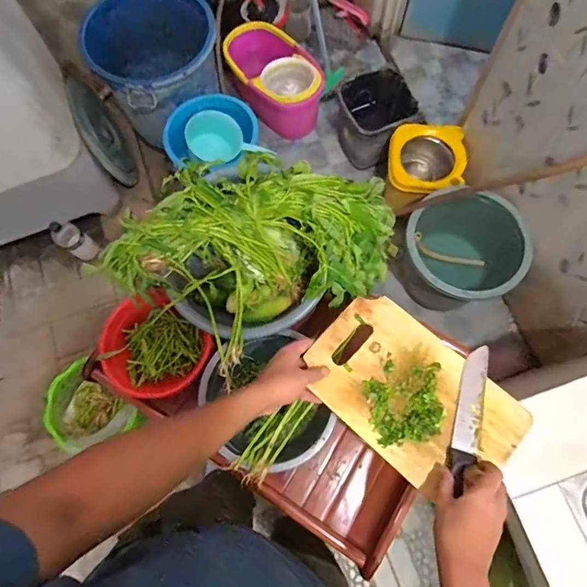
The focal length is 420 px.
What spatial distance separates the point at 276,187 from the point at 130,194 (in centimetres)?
107.8

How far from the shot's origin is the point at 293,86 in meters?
1.536

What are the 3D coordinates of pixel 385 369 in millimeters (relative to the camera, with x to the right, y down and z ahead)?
(132, 109, 602)

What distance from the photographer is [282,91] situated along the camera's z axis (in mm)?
1545

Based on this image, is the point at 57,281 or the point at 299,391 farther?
the point at 57,281

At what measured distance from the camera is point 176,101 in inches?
55.90

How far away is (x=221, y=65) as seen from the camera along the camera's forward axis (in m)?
1.644

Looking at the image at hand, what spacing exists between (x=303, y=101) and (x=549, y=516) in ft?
4.784

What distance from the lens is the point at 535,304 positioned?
126.4 centimetres

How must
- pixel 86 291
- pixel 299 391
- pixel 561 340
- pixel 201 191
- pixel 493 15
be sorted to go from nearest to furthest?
pixel 299 391 → pixel 201 191 → pixel 561 340 → pixel 86 291 → pixel 493 15

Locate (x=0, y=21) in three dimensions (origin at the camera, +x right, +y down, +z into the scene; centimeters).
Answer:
(-65.7, -61.1, 93.9)

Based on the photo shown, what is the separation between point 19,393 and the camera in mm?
1405

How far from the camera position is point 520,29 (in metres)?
1.005

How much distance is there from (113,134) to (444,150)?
1159 millimetres

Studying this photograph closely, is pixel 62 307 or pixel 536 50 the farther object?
pixel 62 307

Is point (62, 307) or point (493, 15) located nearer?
point (62, 307)

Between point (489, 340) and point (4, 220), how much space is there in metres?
1.612

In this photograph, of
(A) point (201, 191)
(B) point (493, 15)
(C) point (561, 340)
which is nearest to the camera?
(A) point (201, 191)

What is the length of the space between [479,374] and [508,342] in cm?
90.5

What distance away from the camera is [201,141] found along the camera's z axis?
1367mm

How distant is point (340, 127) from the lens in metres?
1.668

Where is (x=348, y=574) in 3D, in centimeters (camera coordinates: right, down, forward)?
(16.0, 81.9, 122.0)

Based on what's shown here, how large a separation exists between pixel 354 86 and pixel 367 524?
54.23 inches
